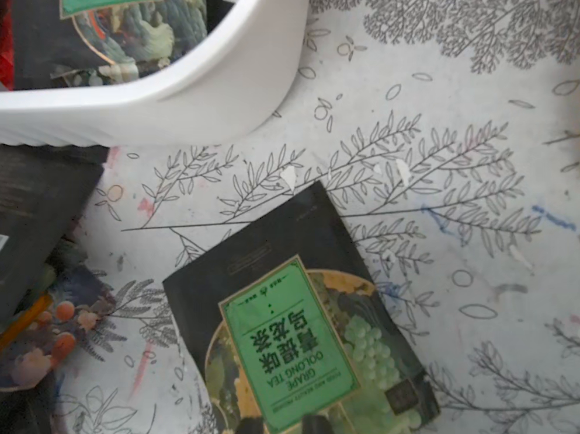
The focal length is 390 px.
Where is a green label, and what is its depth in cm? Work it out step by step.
Pixel: (288, 346)
Edges: (243, 366), (329, 325)
Size in pixels = √((329 − 243)² + (366 − 325)²) = 95 px
Real size ≈ 3.5 cm
Depth = focal length × real size ÷ size in pixels = 390 × 3.5 ÷ 95 = 14.4 cm
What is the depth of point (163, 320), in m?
0.169
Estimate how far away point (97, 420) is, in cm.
16.8
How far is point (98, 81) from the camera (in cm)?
16.8
